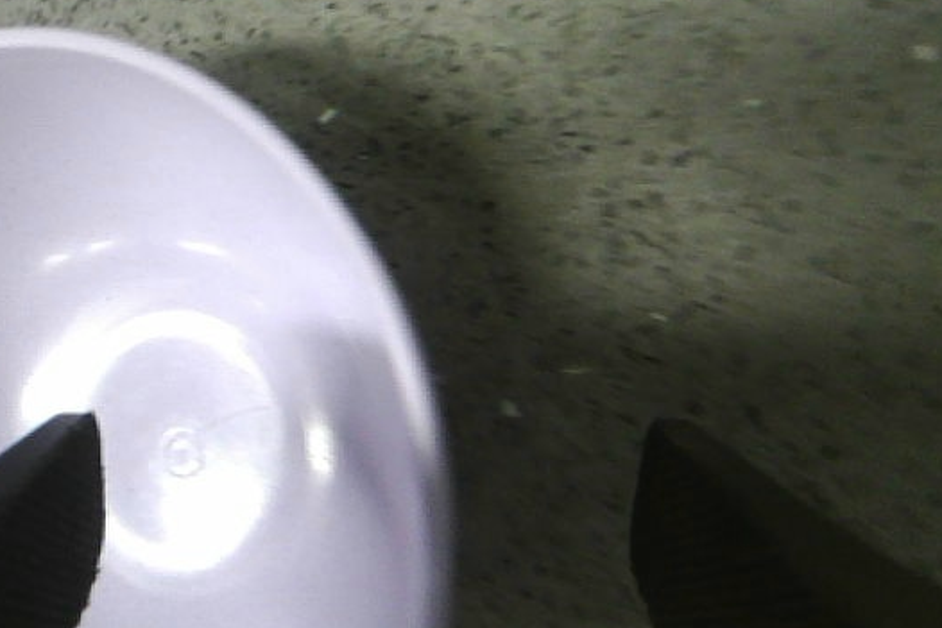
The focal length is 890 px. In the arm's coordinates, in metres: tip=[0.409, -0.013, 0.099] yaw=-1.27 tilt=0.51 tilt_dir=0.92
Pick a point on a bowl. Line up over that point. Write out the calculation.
Bowl: at (58, 224)
Where the gripper would land: (387, 479)
Gap right in the image ≈ -0.065 m
Gap up in the image ≈ 0.037 m
Image right, in the arm's axes = (cos(yaw), sin(yaw)) = (cos(-1.27), sin(-1.27)) = (0.296, -0.955)
Image up, in the arm's axes = (-sin(yaw), cos(yaw)) = (0.955, 0.296)
Move = gap right × image right + gap up × image up = -0.065 × (0.296, -0.955) + 0.037 × (0.955, 0.296) = (0.016, 0.073) m
Goal = tip + move = (0.409, -0.013) + (0.016, 0.073) = (0.425, 0.060) m
Length of the move = √(0.016² + 0.073²) = 0.075 m
Lined up before the move (within 0.02 m)? 0.075 ≥ 0.02, so no
